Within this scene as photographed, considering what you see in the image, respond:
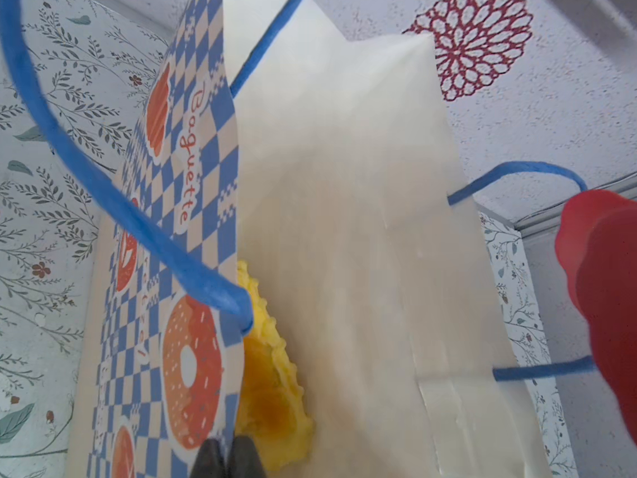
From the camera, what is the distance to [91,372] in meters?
0.263

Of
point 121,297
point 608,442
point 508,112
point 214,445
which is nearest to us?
point 214,445

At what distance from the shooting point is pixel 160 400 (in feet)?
0.417

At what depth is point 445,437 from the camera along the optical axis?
18.0 centimetres

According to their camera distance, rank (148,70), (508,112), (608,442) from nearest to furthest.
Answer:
(148,70) < (508,112) < (608,442)

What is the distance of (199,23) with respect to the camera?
0.512 ft

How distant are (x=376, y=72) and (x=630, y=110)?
0.643 meters

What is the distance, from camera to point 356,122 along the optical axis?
0.803 feet

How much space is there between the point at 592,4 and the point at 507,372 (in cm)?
54.7

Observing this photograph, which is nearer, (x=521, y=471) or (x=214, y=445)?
(x=214, y=445)

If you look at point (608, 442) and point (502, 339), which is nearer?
point (502, 339)

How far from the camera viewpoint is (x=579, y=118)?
27.89 inches

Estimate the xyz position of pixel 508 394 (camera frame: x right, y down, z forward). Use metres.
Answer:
(0.073, 0.058, 0.171)

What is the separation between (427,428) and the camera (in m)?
0.185

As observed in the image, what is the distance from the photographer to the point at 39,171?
31.6cm

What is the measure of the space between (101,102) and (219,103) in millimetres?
348

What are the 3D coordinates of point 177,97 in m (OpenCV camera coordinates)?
(-0.064, -0.061, 0.162)

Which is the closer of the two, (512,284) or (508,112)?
(508,112)

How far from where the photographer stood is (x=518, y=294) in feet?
2.681

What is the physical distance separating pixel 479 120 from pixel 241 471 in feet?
2.364

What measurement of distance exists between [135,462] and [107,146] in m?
0.333

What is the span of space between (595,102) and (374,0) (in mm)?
385

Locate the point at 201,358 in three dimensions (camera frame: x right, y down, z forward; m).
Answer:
(-0.036, 0.034, 0.108)
